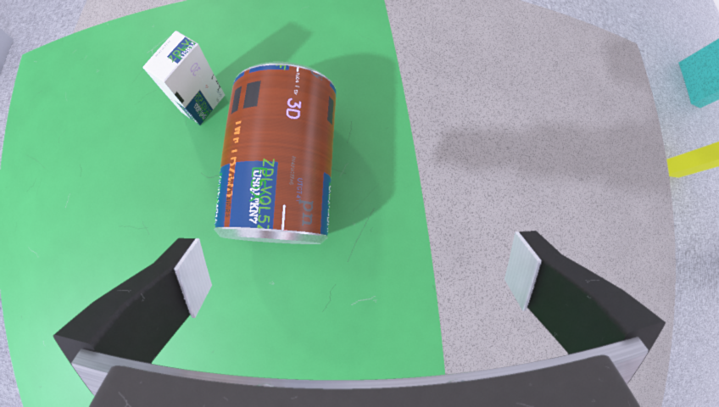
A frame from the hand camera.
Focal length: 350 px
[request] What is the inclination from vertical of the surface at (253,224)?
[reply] 84 degrees
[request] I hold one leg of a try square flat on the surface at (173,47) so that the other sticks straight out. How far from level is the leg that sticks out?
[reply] 90 degrees
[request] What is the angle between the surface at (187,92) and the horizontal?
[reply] 90 degrees
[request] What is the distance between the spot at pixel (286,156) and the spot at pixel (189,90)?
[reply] 9.7 cm
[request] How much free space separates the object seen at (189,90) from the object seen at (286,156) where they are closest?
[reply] 2.2 cm
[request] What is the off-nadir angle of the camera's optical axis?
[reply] 11 degrees
